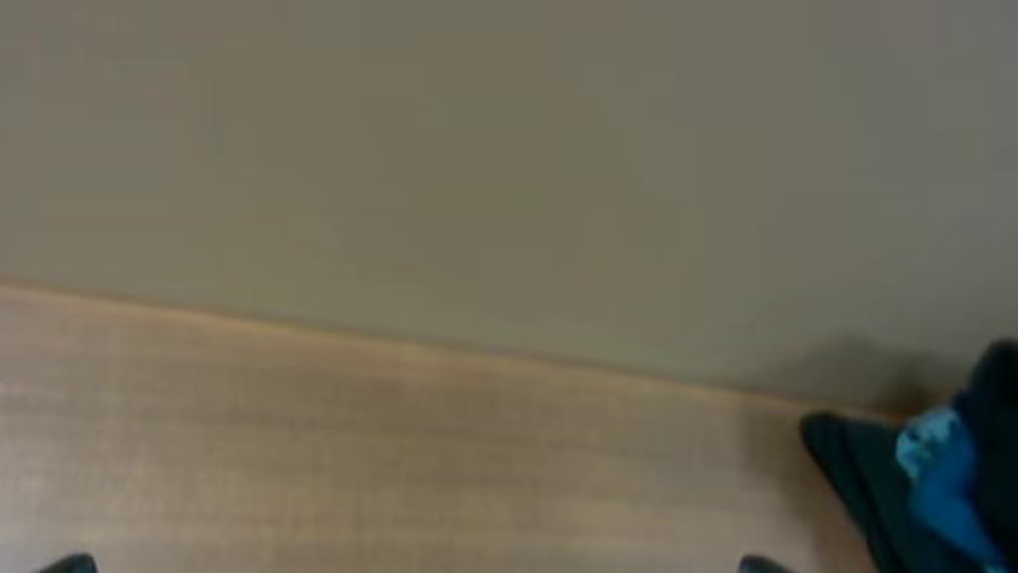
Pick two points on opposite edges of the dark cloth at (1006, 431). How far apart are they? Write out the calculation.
Actual size ≈ 16.7 cm
Edge pixels: (1006, 341), (1006, 566)
Apparent size = 566 − 341 = 225 px
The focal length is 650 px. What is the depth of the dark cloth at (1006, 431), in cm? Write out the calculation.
Distance from the camera = focal length × actual size / apparent size = 650 × 16.7 / 225 = 48.2 cm
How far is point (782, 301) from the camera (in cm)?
52.9
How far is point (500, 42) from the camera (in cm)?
35.4
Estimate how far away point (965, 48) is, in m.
0.37
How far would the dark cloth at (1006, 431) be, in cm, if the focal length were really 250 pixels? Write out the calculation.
Distance from the camera = focal length × actual size / apparent size = 250 × 16.7 / 225 = 18.6 cm
